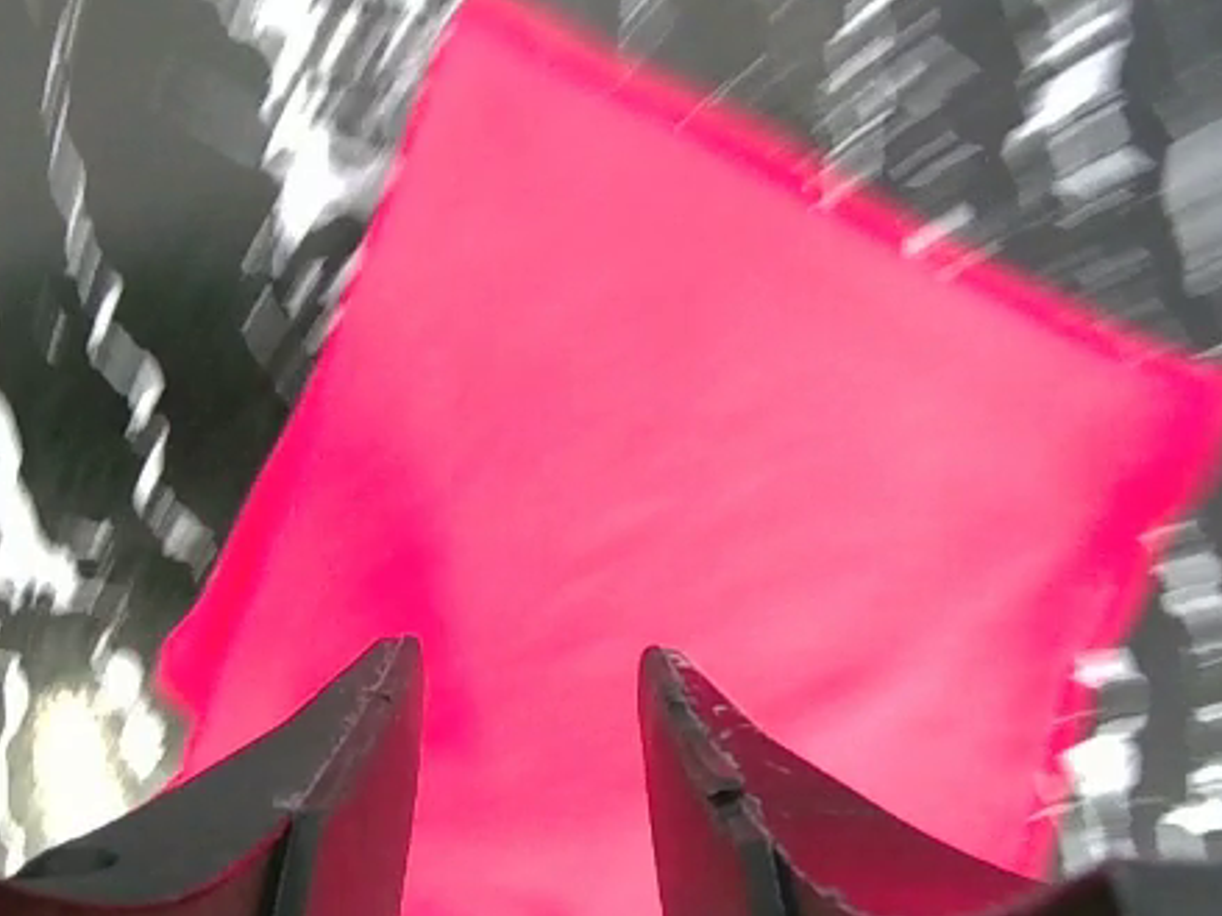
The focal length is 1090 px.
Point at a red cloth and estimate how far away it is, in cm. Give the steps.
Location: (641, 393)
Edges: (308, 390), (1062, 735)
Apparent span = sqrt((1062 - 308)^2 + (735 - 390)^2) = 829 px
Physical span ≈ 21.5 cm
Distance = focal length * physical span / apparent span = 1090 * 21.5 / 829 = 28.3 cm
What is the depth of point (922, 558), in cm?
27.7
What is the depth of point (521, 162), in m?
0.25
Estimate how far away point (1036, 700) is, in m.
0.29
